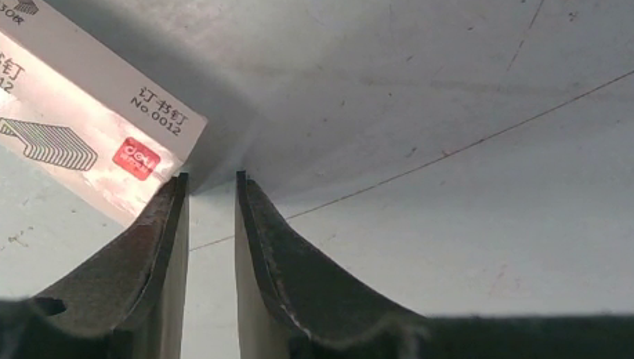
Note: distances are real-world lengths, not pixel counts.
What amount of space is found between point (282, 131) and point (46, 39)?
2.19 inches

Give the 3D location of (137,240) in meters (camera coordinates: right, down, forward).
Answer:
(-0.030, 0.010, 0.097)

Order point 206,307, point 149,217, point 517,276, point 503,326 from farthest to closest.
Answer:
point 206,307
point 517,276
point 149,217
point 503,326

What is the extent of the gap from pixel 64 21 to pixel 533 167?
10.6 cm

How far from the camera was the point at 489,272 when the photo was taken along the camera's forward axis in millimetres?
161

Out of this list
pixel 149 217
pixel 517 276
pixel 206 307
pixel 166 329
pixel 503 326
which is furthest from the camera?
pixel 206 307

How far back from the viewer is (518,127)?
5.21 inches

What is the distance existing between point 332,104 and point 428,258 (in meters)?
0.052

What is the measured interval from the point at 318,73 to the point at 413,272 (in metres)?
0.064

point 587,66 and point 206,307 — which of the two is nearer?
point 587,66

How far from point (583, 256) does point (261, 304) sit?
10.3cm

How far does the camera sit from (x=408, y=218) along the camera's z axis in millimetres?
152

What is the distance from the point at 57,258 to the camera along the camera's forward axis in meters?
0.175

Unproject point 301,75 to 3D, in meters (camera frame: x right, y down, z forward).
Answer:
(-0.003, -0.022, 0.127)

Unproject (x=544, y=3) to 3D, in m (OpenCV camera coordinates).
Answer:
(0.041, -0.032, 0.114)

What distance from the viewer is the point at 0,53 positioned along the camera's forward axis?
108 millimetres

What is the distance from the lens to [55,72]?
0.362 ft

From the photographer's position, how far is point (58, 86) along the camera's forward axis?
11.2 cm

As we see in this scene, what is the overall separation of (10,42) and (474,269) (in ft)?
0.402

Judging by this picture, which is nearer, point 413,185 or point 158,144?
point 158,144

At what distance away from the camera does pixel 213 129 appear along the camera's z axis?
0.138 meters

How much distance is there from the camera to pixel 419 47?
121 mm
